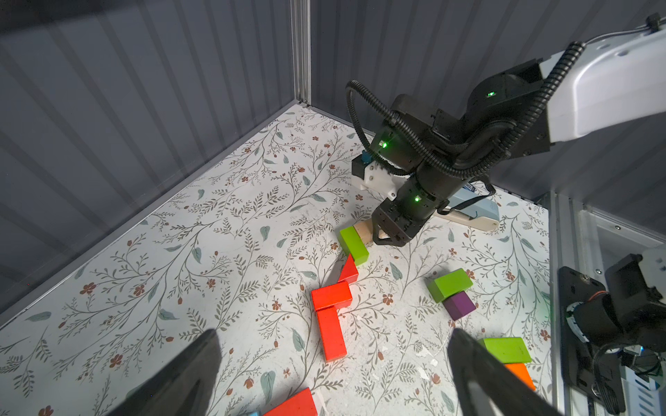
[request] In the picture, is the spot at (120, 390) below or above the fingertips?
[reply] below
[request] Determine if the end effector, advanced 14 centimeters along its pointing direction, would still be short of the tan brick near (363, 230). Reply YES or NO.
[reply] YES
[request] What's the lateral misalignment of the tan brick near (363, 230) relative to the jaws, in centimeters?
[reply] 5.7 right
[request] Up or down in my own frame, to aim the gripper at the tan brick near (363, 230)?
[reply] down
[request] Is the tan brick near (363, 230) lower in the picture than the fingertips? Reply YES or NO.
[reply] NO
